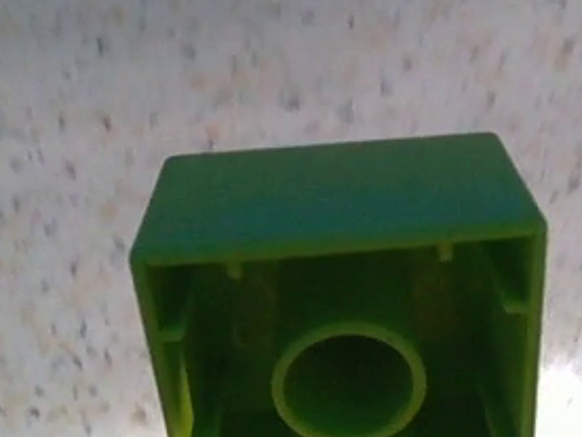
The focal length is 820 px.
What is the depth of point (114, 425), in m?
0.184
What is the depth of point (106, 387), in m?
0.182
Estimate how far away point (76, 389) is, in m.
0.181
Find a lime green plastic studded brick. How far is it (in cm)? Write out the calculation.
Pixel: (340, 296)
Endpoints: (167, 424), (532, 424)
Span in the image = 532 - 167 = 365 px
Physical span ~ 3.1 cm
Distance from the camera = focal length * physical span / span in the image = 820 * 3.1 / 365 = 7.0 cm
